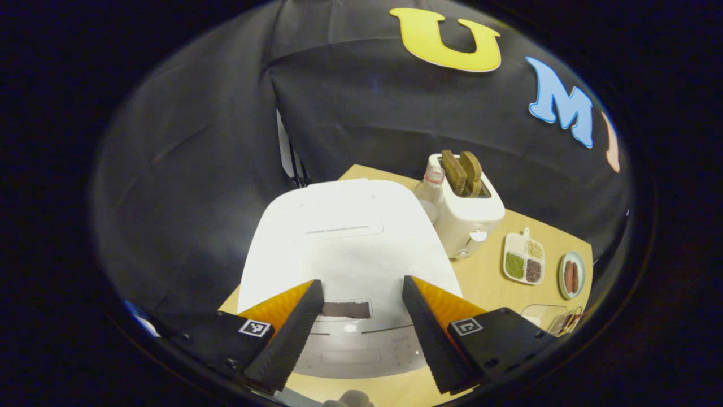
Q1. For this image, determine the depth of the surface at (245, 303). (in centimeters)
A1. I'd say 14.1 cm.

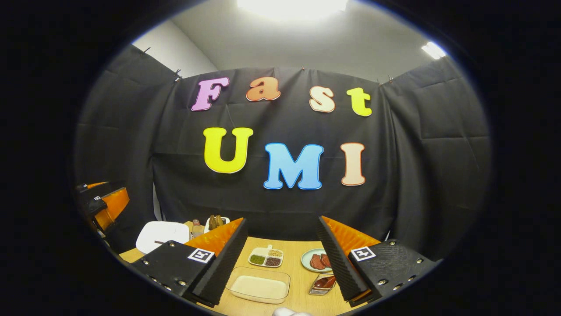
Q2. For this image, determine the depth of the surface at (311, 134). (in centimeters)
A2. I'd say 85.2 cm.

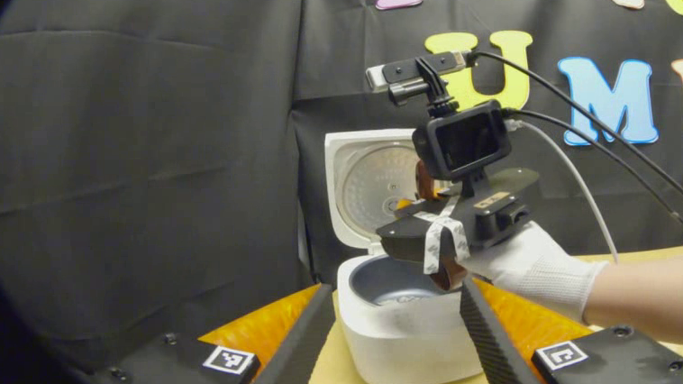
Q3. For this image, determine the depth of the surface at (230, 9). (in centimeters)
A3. I'd say 73.5 cm.

